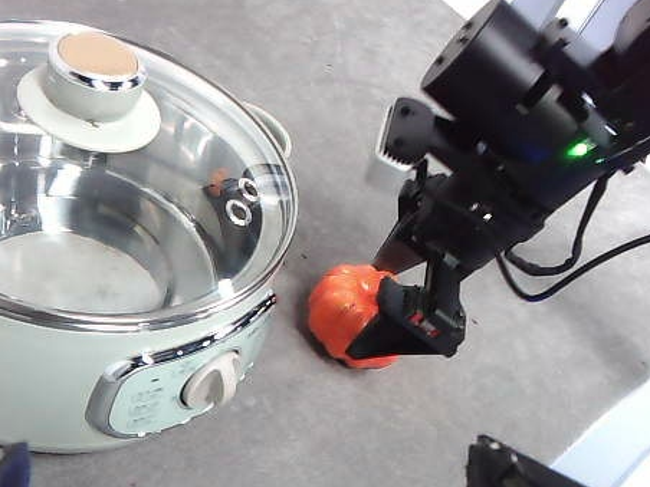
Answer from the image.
Operator: Where does the knob at (210, 385) sit, left or right, with respect to the gripper?
Robot: left
Operator: The pumpkin at (342, 299): nearer than 6 in to the end effector's fingertips?
Robot: no
Operator: how much left or right till im lined up with the lid at (45, 168)
Give it in inches. Count right as positive.
Robot: -5.6
Operator: In the direction the gripper is pointing, how far off is the knob at (210, 385) in inches?
Robot: 8.1
Operator: How much up-down offset separates the lid at (45, 168) from the TCP's approach line in the tool frame in inches? Count up as positive.
Robot: +0.7
Operator: Could you estimate how far the pot at (61, 213) is from the fingertips of the gripper in inches?
Robot: 15.3
Operator: I need the approach-axis distance from the fingertips to the lid at (45, 168). Give it in inches.
Robot: 13.6
